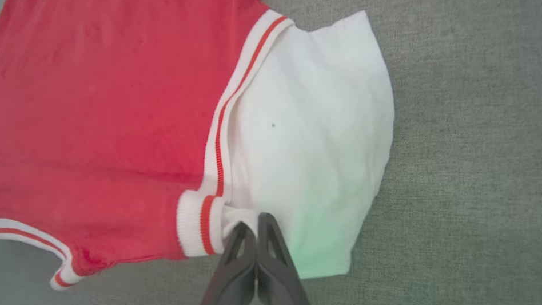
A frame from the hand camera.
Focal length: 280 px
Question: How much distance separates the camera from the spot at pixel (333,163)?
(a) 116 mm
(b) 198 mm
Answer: a

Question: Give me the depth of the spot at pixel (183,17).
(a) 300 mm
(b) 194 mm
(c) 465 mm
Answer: b

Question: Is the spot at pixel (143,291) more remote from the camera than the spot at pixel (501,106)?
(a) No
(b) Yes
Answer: b

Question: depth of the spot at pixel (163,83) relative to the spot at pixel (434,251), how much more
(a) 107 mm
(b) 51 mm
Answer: b

